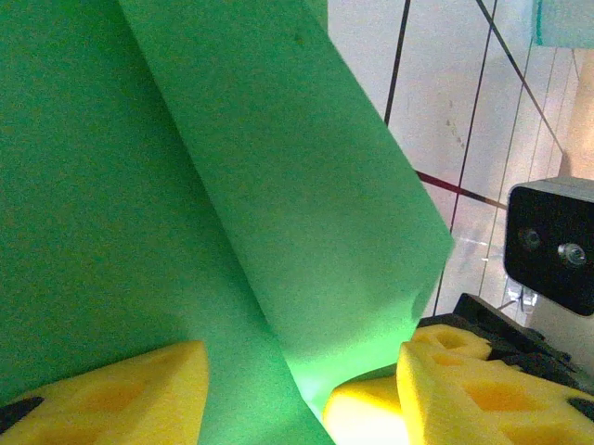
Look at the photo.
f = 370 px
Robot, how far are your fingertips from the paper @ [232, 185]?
47 mm
